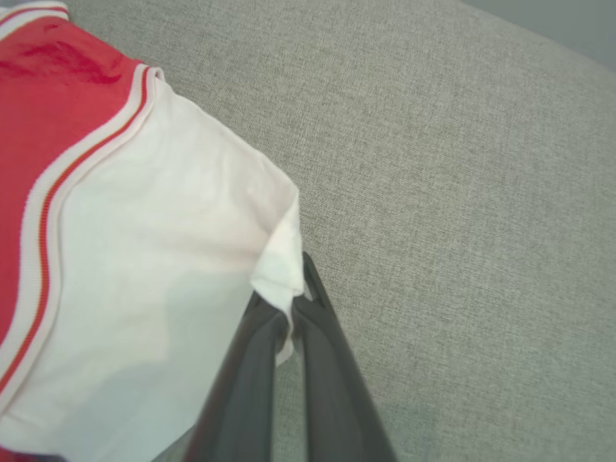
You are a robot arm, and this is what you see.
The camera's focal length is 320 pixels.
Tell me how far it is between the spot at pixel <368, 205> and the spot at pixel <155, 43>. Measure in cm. Approximately 13.5cm
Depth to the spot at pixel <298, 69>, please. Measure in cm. Approximately 16.5cm
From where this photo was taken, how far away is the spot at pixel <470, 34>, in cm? Approximately 20.5cm
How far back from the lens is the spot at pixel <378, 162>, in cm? Approximately 16.4cm
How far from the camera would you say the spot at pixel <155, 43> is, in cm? Approximately 15.0cm
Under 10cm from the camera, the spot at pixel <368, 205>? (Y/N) N
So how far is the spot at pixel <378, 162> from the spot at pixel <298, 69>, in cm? Approximately 6.5cm
